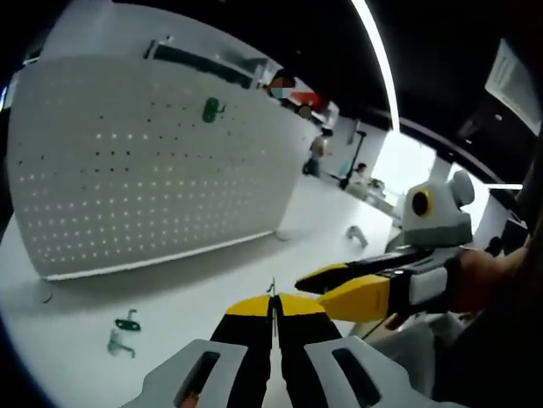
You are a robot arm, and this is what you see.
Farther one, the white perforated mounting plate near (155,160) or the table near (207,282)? The table.
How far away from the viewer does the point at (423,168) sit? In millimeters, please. 3911 mm.
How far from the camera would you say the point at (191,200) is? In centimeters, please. 34.0 cm.
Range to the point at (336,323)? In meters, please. 0.334 m.
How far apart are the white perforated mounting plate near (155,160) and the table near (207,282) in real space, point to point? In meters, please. 0.255 m.
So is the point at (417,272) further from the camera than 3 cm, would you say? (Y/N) Y.
